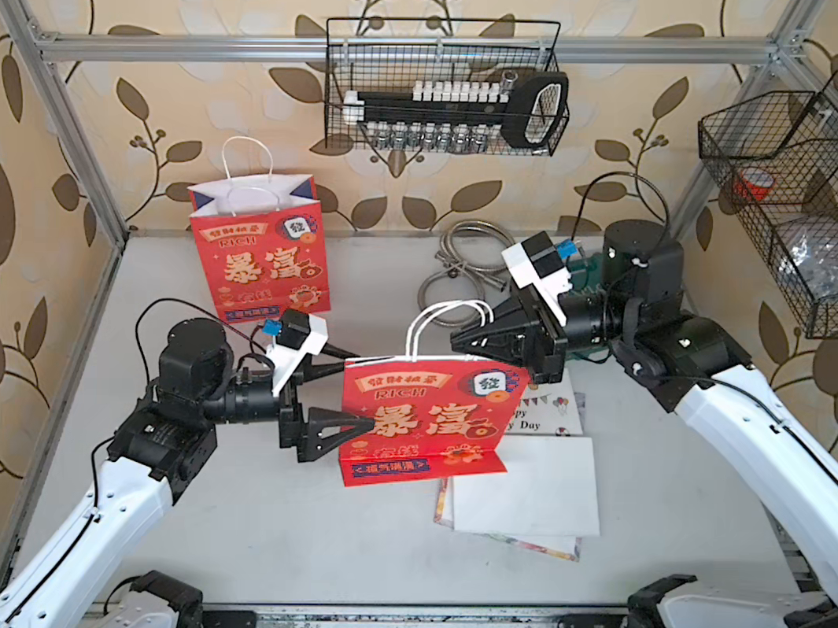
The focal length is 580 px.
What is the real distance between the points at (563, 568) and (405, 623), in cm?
23.8
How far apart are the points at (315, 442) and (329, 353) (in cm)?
11.4
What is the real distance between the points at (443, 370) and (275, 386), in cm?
18.1
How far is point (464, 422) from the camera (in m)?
0.715
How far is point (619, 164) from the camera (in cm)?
112.8
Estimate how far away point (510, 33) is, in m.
0.927
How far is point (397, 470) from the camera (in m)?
0.740
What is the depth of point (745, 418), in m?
0.473
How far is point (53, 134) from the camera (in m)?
1.038
